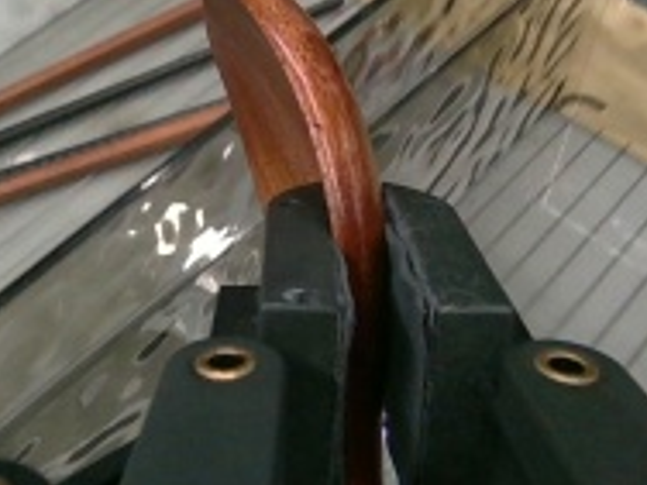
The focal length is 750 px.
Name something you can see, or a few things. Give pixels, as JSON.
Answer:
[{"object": "dark reddish wooden spoon", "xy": [290, 101]}]

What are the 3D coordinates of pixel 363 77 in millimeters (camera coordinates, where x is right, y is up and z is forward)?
(10, 45, 200)

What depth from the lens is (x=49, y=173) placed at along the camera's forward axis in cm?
25.0

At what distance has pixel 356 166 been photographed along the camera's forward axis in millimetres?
89

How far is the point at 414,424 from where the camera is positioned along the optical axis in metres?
0.076

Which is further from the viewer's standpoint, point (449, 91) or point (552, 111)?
point (552, 111)

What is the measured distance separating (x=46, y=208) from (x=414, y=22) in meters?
0.136

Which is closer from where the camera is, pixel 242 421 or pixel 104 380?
pixel 242 421

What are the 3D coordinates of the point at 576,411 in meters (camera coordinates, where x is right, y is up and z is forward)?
(0.021, -0.014, 0.064)

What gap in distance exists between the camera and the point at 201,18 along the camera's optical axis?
0.966 ft

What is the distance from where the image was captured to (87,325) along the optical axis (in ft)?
0.543

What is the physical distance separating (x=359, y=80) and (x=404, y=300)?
0.129 m

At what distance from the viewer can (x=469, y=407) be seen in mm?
74

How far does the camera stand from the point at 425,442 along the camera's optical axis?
0.074 meters

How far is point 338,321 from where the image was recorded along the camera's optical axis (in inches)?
2.87

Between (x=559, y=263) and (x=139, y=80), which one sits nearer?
(x=559, y=263)

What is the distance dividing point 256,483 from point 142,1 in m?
0.285

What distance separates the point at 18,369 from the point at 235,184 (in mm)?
63
